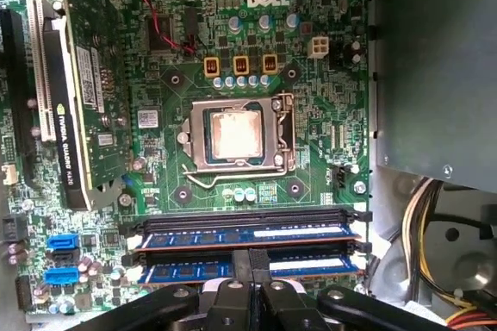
Q1. How long is it, the processor socket located at [230, 136]? No need to be exact.
A1. 7cm

Q2. Set the gripper width for the processor socket located at [230, 136]: how wide is it? No need to be exact.
A2. 5cm

Q3. The white sticker located at [147, 118] is how far from the processor socket located at [230, 136]? No need to be exact.
A3. 6cm

Q4. Compute the depth of the white sticker located at [147, 118] in camera coordinates. No need to be exact.
A4. 22cm

